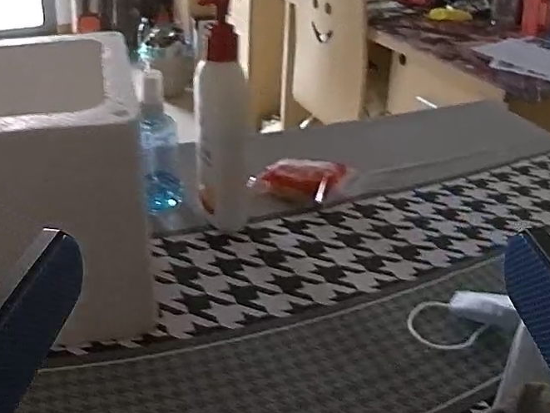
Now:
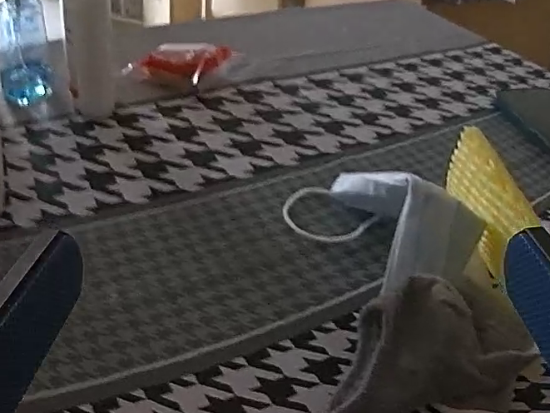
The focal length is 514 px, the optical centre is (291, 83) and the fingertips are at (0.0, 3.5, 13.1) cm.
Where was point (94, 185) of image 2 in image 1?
[239, 299]
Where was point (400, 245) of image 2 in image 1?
[515, 359]
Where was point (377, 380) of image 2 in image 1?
out of view
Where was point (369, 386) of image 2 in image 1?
out of view
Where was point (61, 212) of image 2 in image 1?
[211, 325]
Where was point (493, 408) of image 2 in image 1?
out of view
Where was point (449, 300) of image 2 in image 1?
out of view
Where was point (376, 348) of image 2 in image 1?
out of view
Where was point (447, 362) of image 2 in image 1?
out of view
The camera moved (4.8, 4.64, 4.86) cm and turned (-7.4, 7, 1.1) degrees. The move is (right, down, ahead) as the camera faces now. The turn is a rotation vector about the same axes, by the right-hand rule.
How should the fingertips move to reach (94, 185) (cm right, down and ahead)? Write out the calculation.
Match in image 1: (239, 299)
Lens distortion: too large to triangulate
Depth ≈ 31.0 cm
Right of the camera ≈ -12.8 cm
Down from the camera ≈ 6.6 cm
Offset = (right, down, depth) − fingertips = (-12.8, 6.6, 31.0) − (0.0, 3.5, 13.1) = (-12.8, 3.1, 17.9) cm
Would the fingertips close on that exact spot? no
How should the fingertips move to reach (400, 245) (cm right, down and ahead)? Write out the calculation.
Match in image 1: (515, 359)
Lens distortion: too large to triangulate
Depth ≈ 22.1 cm
Right of the camera ≈ 4.9 cm
Down from the camera ≈ 7.3 cm
Offset = (right, down, depth) − fingertips = (4.9, 7.3, 22.1) − (0.0, 3.5, 13.1) = (4.9, 3.8, 9.0) cm
Would the fingertips close on that exact spot? no
